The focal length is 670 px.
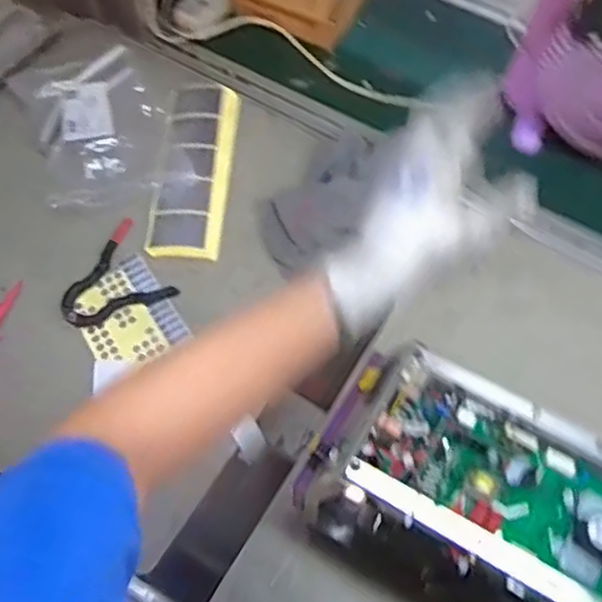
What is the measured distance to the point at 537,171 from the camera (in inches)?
36.40

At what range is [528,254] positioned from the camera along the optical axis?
0.77 m

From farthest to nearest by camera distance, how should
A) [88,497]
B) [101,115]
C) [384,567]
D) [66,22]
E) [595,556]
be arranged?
[66,22] → [101,115] → [384,567] → [595,556] → [88,497]

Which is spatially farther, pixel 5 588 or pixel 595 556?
pixel 595 556

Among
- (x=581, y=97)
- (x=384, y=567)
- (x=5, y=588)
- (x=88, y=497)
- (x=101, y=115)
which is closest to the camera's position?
(x=5, y=588)

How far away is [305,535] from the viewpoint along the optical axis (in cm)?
70.2

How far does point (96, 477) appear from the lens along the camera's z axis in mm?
370

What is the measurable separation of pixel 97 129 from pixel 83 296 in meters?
0.23

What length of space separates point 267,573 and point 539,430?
32.7cm

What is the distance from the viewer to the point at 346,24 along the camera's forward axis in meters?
0.99

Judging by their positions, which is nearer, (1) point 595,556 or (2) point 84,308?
(1) point 595,556

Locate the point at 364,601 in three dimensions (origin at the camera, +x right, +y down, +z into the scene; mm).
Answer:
(66, 312, 692)

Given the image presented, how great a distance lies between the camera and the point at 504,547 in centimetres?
49.1

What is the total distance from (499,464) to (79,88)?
2.406ft

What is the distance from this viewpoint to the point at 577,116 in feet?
2.65

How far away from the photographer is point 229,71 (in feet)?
3.27

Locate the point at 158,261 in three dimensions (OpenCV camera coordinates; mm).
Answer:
(-180, -50, 841)

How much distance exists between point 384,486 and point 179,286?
42.6 cm

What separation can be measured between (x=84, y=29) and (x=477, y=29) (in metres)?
0.60

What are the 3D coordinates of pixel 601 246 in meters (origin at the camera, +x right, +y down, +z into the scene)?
(0.399, -0.072, 0.891)

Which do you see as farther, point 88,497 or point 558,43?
point 558,43

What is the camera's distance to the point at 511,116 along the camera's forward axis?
94.3 cm

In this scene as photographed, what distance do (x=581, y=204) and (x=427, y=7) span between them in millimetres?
396
